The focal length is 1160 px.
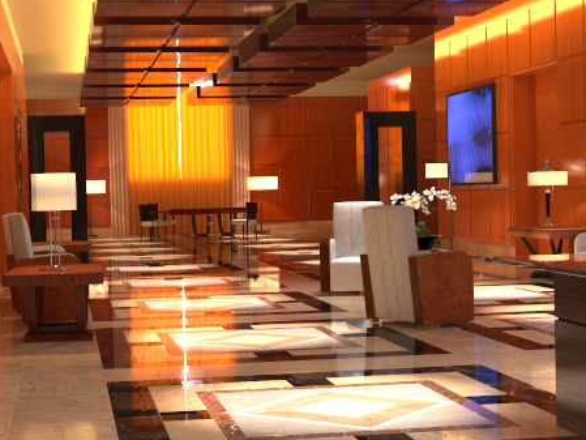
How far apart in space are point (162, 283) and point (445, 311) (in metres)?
5.77

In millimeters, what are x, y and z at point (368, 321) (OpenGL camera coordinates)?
(624, -842, -9623)

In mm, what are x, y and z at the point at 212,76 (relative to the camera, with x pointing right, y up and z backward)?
(-1673, 2962, -23774)

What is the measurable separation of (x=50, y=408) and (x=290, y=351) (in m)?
2.31

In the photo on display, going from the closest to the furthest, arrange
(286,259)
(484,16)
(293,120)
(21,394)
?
(21,394) → (484,16) → (286,259) → (293,120)

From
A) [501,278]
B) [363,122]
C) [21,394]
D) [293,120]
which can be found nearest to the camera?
[21,394]

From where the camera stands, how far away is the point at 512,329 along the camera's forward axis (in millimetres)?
8923

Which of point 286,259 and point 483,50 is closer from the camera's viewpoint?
point 483,50

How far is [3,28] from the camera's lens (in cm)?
1268

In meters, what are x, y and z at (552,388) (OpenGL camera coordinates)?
(1.40, -0.91, -6.31)

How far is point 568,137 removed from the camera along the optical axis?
1435 centimetres

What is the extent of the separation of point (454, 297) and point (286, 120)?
23462 mm

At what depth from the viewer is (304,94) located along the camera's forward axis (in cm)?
3240

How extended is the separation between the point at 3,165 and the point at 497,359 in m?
9.14

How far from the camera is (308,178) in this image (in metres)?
32.4

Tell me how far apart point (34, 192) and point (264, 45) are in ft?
32.3

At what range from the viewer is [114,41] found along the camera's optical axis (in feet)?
53.4

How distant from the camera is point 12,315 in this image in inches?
420

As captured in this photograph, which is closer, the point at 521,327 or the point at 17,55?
the point at 521,327

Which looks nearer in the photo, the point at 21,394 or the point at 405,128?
the point at 21,394

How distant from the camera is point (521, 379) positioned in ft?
21.7

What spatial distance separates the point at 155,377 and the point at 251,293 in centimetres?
571

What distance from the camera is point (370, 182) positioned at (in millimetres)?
20803
